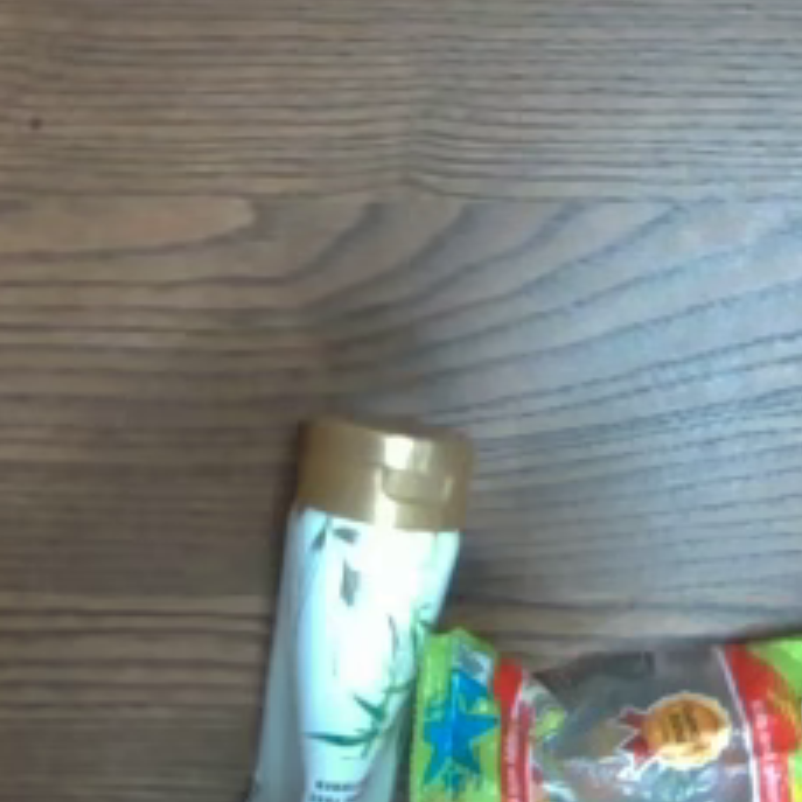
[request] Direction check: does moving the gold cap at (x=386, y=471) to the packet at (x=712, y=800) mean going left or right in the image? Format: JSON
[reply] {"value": "right"}
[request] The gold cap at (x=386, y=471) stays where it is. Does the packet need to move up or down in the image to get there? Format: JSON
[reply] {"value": "up"}
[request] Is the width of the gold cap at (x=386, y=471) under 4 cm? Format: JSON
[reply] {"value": true}
